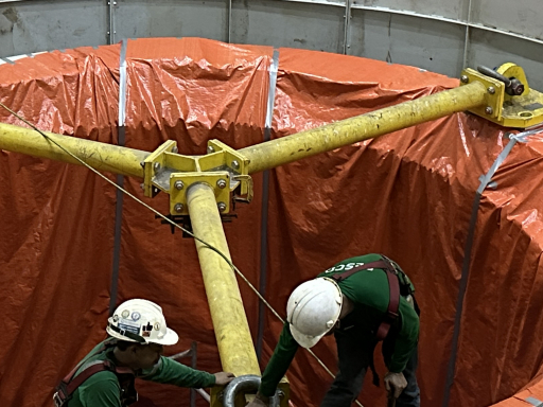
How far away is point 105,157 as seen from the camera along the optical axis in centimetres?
708

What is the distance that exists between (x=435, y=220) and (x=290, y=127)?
1.15 meters

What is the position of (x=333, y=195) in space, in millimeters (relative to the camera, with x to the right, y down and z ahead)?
(409, -54, 8776)

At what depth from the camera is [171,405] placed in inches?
386

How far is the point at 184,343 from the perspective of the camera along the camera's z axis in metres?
9.52

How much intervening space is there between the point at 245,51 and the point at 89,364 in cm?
423

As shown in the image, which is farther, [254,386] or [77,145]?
[77,145]

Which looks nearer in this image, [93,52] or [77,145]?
[77,145]

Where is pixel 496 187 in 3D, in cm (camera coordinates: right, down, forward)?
(136, -10, 806)

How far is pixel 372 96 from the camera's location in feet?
28.5

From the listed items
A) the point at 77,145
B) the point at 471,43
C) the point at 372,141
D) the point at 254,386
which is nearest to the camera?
the point at 254,386

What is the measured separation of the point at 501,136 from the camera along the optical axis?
8185 mm

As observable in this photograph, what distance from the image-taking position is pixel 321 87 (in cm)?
882

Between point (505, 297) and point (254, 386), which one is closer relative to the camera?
point (254, 386)

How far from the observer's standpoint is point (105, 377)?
16.9ft

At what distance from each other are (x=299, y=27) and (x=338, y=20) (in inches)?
14.1

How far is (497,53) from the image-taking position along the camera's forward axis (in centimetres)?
996

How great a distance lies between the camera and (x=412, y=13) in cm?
1019

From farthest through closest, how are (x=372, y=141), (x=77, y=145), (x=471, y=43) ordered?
(x=471, y=43)
(x=372, y=141)
(x=77, y=145)

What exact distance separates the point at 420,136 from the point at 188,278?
198cm

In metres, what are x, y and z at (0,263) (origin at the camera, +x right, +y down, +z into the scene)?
(-1.78, 0.39, 8.65)

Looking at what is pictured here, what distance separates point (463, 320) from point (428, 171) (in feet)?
3.20

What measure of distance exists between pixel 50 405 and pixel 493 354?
320 cm
